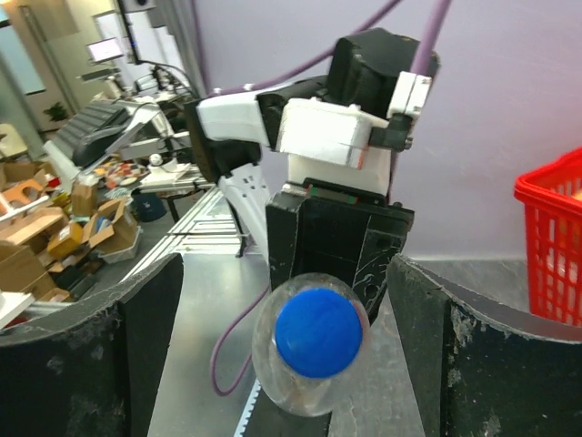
- closer one? the red basket at (555, 237) / pixel (110, 266)
a: pixel (110, 266)
b: the red basket at (555, 237)
- b
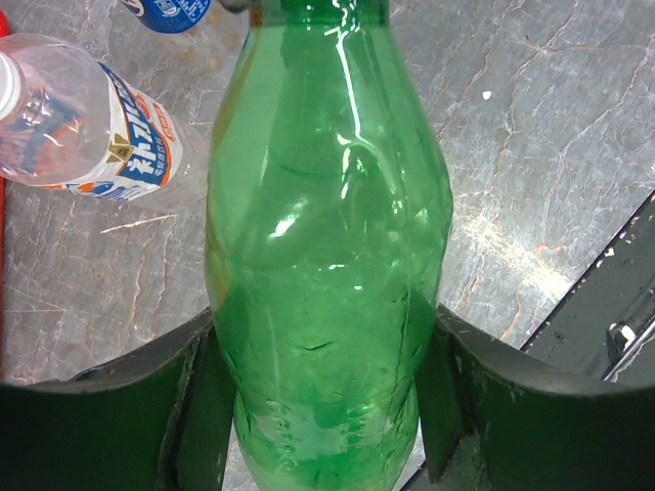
- closer one? the green bottle at (328, 205) / pixel (148, 317)
a: the green bottle at (328, 205)
b: pixel (148, 317)
- a
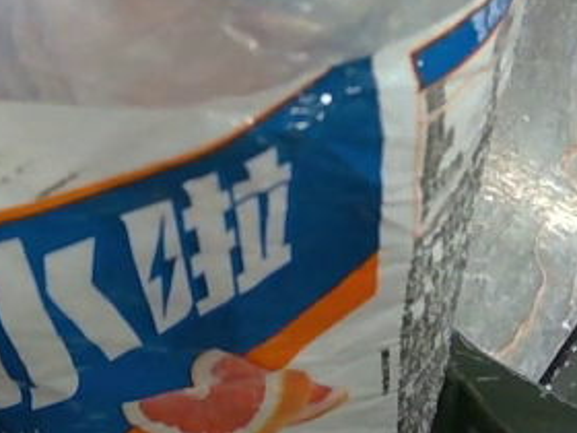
- closer one? pixel (547, 95) / pixel (137, 229)
a: pixel (547, 95)
b: pixel (137, 229)
- b
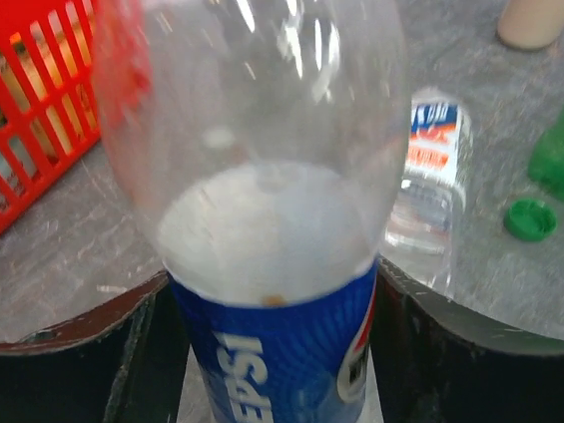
- closer one? pixel (487, 198) / pixel (453, 108)
a: pixel (487, 198)
b: pixel (453, 108)
- b
